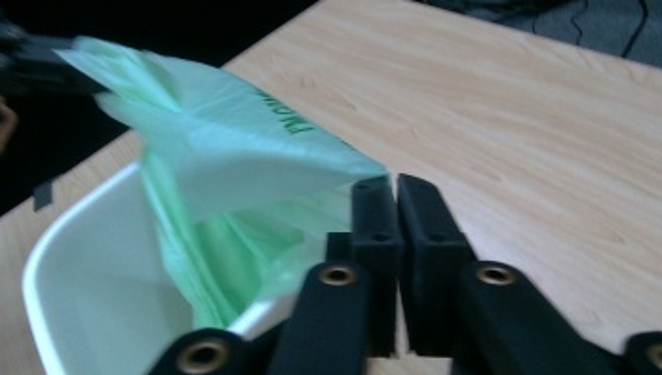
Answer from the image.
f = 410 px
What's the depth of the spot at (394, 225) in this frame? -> 8.5 centimeters
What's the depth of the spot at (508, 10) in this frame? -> 148.8 centimeters
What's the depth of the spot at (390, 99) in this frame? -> 44.2 centimeters
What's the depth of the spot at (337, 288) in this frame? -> 6.7 centimeters
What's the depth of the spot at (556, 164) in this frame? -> 33.3 centimeters
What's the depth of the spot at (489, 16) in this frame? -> 149.9 centimeters
